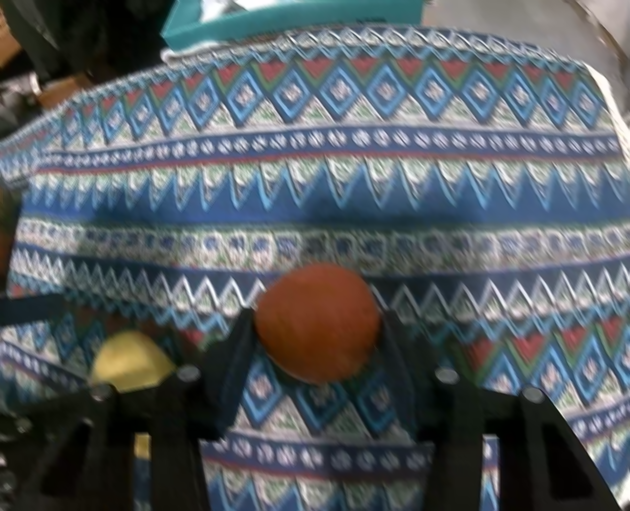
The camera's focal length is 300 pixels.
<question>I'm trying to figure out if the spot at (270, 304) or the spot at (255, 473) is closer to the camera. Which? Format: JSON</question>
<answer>{"result": "spot at (270, 304)"}</answer>
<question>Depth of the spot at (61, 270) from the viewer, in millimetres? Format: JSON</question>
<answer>{"result_mm": 203}</answer>
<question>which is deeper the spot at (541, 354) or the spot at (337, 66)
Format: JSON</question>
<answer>{"result": "spot at (337, 66)"}</answer>
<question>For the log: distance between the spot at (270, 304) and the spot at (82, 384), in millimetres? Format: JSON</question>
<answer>{"result_mm": 208}</answer>
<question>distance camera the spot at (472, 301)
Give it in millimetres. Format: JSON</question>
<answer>{"result_mm": 162}</answer>
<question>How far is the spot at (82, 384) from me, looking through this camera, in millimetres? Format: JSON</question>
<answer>{"result_mm": 178}</answer>
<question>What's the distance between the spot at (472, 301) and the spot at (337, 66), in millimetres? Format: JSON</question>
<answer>{"result_mm": 192}</answer>
